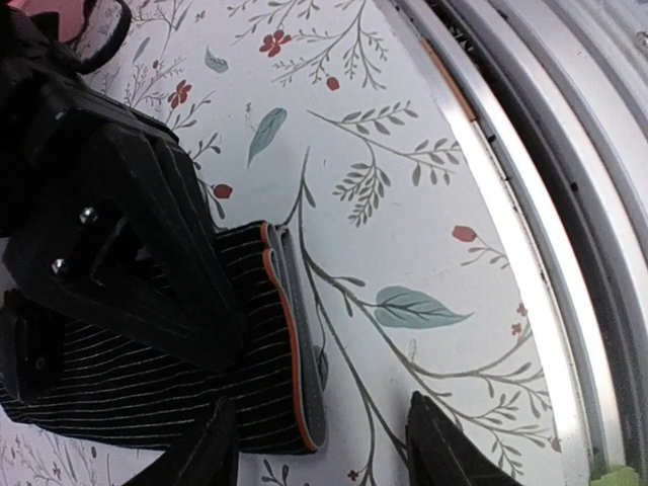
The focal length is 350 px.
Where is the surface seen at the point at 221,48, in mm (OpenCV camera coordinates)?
(-59, -112, 177)

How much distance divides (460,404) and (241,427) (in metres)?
0.080

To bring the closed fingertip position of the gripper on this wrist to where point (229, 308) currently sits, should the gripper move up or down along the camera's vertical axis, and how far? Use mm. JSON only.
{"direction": "up", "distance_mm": 30}

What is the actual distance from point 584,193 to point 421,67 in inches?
3.42

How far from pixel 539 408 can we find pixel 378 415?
0.191 ft

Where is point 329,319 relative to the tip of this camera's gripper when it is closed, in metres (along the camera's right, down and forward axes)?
(0.003, -0.022, 0.031)

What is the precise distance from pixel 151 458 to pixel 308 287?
0.408ft

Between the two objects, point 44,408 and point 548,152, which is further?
point 44,408

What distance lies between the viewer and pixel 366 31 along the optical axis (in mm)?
147

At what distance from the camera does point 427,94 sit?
0.130 m

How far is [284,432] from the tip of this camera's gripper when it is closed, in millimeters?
27

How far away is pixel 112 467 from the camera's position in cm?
14.3

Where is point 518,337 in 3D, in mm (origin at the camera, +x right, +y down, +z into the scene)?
(68, 34, 102)

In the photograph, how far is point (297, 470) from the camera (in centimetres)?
11.5

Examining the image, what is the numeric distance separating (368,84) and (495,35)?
2.62 inches

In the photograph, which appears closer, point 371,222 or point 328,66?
point 371,222

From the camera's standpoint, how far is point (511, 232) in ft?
0.364

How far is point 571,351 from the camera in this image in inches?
3.90

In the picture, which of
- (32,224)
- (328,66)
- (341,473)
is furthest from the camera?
(328,66)

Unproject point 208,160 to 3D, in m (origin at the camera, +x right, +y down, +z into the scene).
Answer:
(-0.055, -0.038, 0.159)

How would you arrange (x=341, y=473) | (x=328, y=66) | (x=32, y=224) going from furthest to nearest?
(x=328, y=66) → (x=341, y=473) → (x=32, y=224)

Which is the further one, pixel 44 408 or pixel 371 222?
pixel 44 408

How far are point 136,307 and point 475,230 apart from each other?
4.67 inches

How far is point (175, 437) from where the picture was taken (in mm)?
126

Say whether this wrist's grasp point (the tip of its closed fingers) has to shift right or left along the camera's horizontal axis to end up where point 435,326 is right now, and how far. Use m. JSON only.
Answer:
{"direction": "right", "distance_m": 0.039}

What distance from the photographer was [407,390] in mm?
110

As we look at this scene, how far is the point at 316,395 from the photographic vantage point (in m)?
0.117
